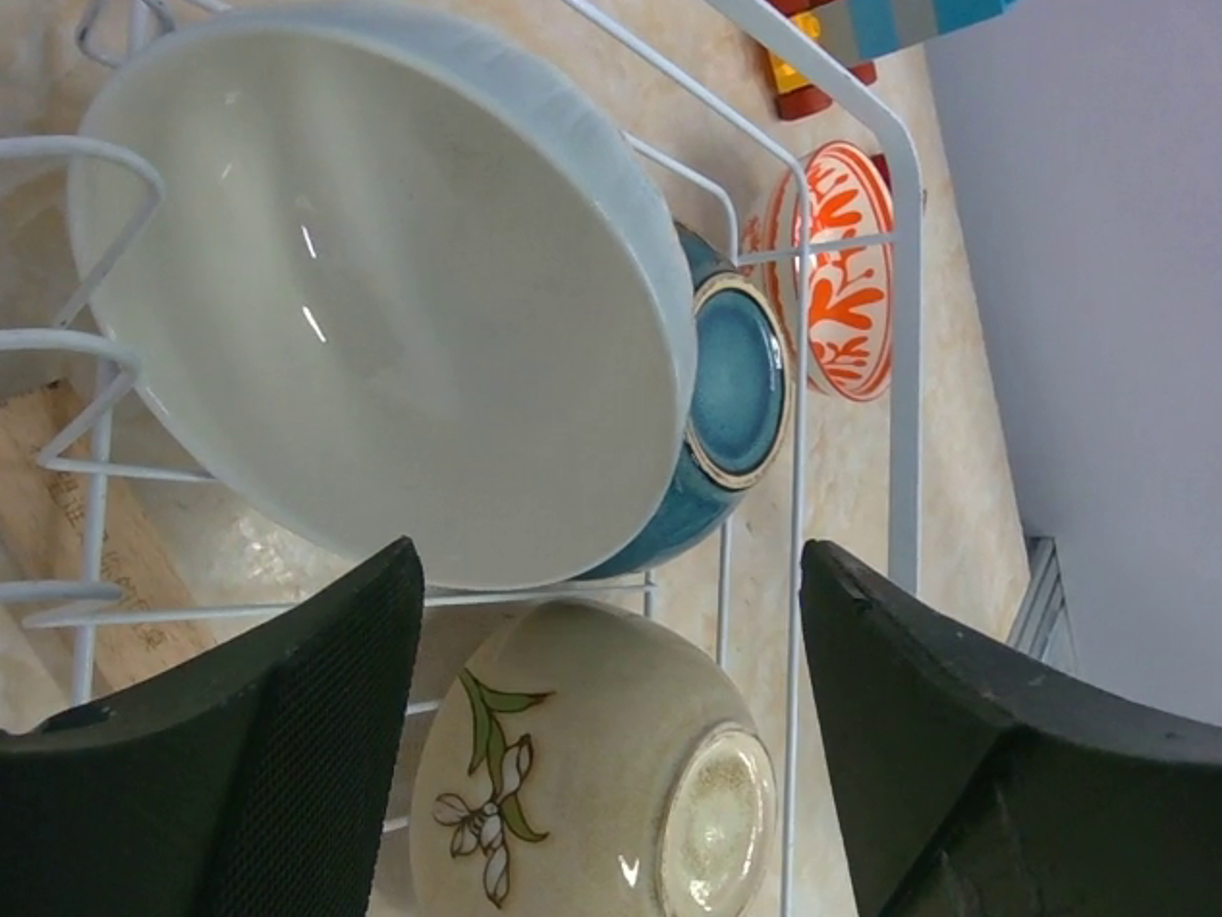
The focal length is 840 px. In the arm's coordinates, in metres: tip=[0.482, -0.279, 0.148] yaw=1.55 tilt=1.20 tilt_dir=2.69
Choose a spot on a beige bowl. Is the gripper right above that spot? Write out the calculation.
Beige bowl: pixel (595, 773)
Where the gripper would land: (444, 562)
Gap right in the picture ≈ 0.049 m
Gap up in the picture ≈ -0.053 m
Picture right, in the arm's axes = (cos(yaw), sin(yaw)) = (cos(1.55), sin(1.55)) = (0.021, 1.000)
Picture up, in the arm's axes = (-sin(yaw), cos(yaw)) = (-1.000, 0.021)
Move = gap right × picture right + gap up × picture up = 0.049 × (0.021, 1.000) + (-0.053) × (-1.000, 0.021) = (0.054, 0.048) m
Target = tip + move = (0.482, -0.279) + (0.054, 0.048) = (0.536, -0.231) m
Length of the move = √(0.054² + 0.048²) = 0.072 m
Lined up (within 0.02 m)? 0.072 ≥ 0.02, so no
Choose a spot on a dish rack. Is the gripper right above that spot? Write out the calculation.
Dish rack: pixel (83, 593)
Where the gripper would land: (444, 562)
Gap right in the picture ≈ -0.055 m
Gap up in the picture ≈ -0.008 m
Picture right, in the arm's axes = (cos(yaw), sin(yaw)) = (cos(1.55), sin(1.55)) = (0.021, 1.000)
Picture up, in the arm's axes = (-sin(yaw), cos(yaw)) = (-1.000, 0.021)
Move = gap right × picture right + gap up × picture up = -0.055 × (0.021, 1.000) + (-0.008) × (-1.000, 0.021) = (0.007, -0.055) m
Target = tip + move = (0.482, -0.279) + (0.007, -0.055) = (0.489, -0.334) m
Length of the move = √(0.007² + (-0.055)²) = 0.055 m
Lined up (within 0.02 m)? 0.055 ≥ 0.02, so no
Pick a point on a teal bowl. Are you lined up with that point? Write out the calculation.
Teal bowl: pixel (744, 365)
Where the gripper would land: (444, 562)
Gap right in the picture ≈ 0.086 m
Gap up in the picture ≈ 0.056 m
Picture right, in the arm's axes = (cos(yaw), sin(yaw)) = (cos(1.55), sin(1.55)) = (0.021, 1.000)
Picture up, in the arm's axes = (-sin(yaw), cos(yaw)) = (-1.000, 0.021)
Move = gap right × picture right + gap up × picture up = 0.086 × (0.021, 1.000) + 0.056 × (-1.000, 0.021) = (-0.054, 0.087) m
Target = tip + move = (0.482, -0.279) + (-0.054, 0.087) = (0.428, -0.192) m
Length of the move = √((-0.054)² + 0.087²) = 0.102 m
Lined up (within 0.02 m)? 0.102 ≥ 0.02, so no
